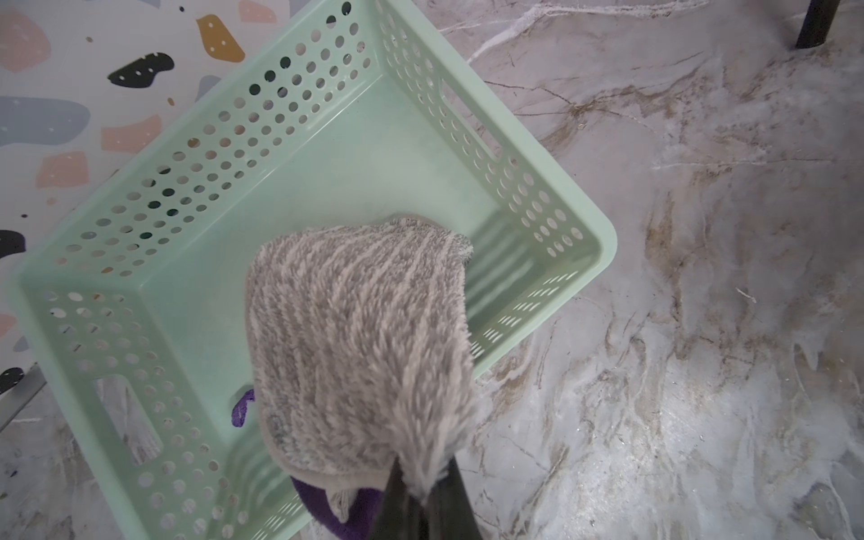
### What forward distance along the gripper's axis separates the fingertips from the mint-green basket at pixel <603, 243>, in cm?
Roughly 10.0 cm.

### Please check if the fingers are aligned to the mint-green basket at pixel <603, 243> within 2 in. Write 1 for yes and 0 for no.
0

